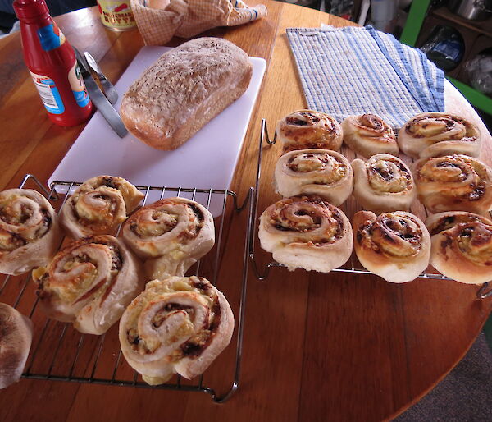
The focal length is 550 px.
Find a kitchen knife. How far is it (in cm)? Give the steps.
Pixel: (100, 98)
Endpoints: (74, 48), (123, 136)
Size in pixels = sqrt((123 - 74)^2 + (136 - 48)^2) = 101 px
True size: about 15.7 cm
Distance from the camera = focal length * true size / size in pixels = 550 * 15.7 / 101 = 85.5 cm
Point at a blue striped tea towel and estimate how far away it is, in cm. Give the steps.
Pixel: (366, 73)
Endpoints: (292, 50), (443, 96)
Size in pixels = sqrt((443 - 292)^2 + (96 - 50)^2) = 158 px
True size: about 27.1 cm
Distance from the camera = focal length * true size / size in pixels = 550 * 27.1 / 158 = 94.3 cm
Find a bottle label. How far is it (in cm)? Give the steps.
Pixel: (78, 85)
Endpoints: (74, 63), (84, 106)
Size in pixels = sqrt((84 - 74)^2 + (106 - 63)^2) = 44 px
True size: about 6.4 cm
Distance from the camera = focal length * true size / size in pixels = 550 * 6.4 / 44 = 80.0 cm
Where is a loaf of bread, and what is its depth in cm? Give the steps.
Pixel: (185, 92)
Endpoints: (128, 130), (243, 51)
Size in pixels = sqrt((243 - 128)^2 + (130 - 51)^2) = 140 px
True size: about 20.9 cm
Distance from the camera = focal length * true size / size in pixels = 550 * 20.9 / 140 = 82.1 cm
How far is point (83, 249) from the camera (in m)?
0.608
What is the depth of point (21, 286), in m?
0.667
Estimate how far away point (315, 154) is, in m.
0.705
